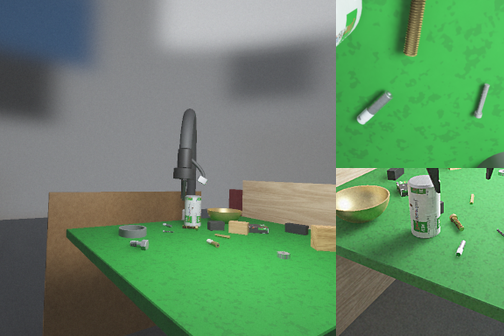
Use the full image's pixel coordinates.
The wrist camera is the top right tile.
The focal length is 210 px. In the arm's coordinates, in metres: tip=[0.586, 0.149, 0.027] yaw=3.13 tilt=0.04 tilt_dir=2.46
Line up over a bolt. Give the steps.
Bolt: pixel (415, 21)
Going straight down, the gripper lands at: (408, 52)
Gap right in the picture ≈ 0.007 m
Gap up in the picture ≈ 0.030 m
Picture right, in the arm's axes = (cos(yaw), sin(yaw)) = (cos(3.13), sin(3.13)) = (-1.000, 0.012)
Picture up, in the arm's axes = (-sin(yaw), cos(yaw)) = (-0.012, -1.000)
Move = gap right × picture right + gap up × picture up = 0.007 × (-1.000, 0.012) + 0.030 × (-0.012, -1.000) = (-0.007, -0.030) m
Goal = tip + move = (0.586, 0.149) + (-0.007, -0.030) = (0.579, 0.119) m
Length of the move = √((-0.007)² + (-0.030)²) = 0.031 m
Lined up to begin with (within 0.02 m)? 0.031 ≥ 0.02, so no
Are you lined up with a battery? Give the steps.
Battery: pixel (375, 107)
Going straight down, the gripper lands at: (408, 52)
Gap right in the picture ≈ -0.033 m
Gap up in the picture ≈ -0.049 m
Picture right, in the arm's axes = (cos(yaw), sin(yaw)) = (cos(3.13), sin(3.13)) = (-1.000, 0.012)
Picture up, in the arm's axes = (-sin(yaw), cos(yaw)) = (-0.012, -1.000)
Move = gap right × picture right + gap up × picture up = -0.033 × (-1.000, 0.012) + (-0.049) × (-0.012, -1.000) = (0.034, 0.049) m
Goal = tip + move = (0.586, 0.149) + (0.034, 0.049) = (0.620, 0.198) m
Length of the move = √(0.034² + 0.049²) = 0.060 m
Lined up (within 0.02 m)? 0.060 ≥ 0.02, so no
